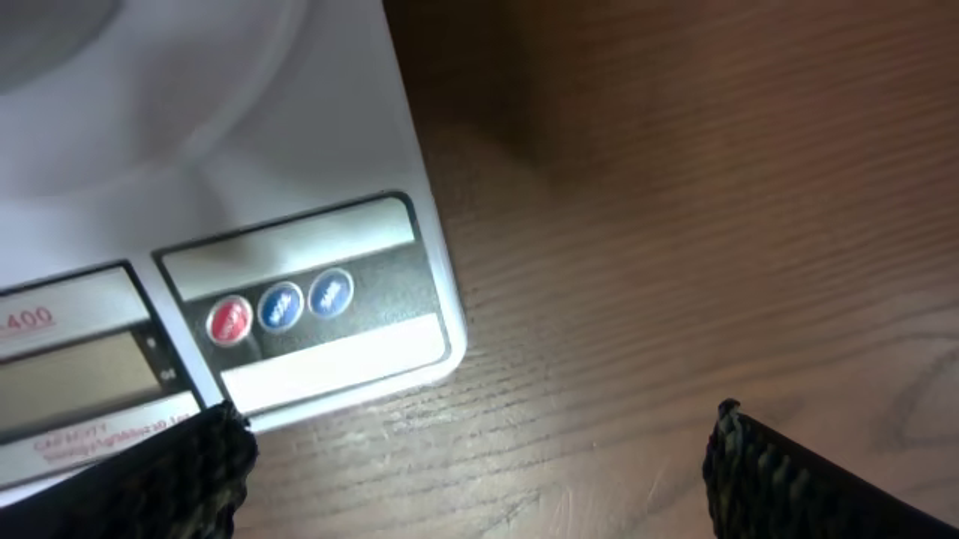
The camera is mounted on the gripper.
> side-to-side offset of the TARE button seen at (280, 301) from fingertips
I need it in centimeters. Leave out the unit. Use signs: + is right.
-5.6
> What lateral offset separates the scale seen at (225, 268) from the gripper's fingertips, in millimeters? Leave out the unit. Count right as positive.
-68
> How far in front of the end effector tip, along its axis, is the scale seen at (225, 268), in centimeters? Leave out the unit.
4.5
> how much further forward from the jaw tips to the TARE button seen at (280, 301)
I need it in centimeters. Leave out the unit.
4.6
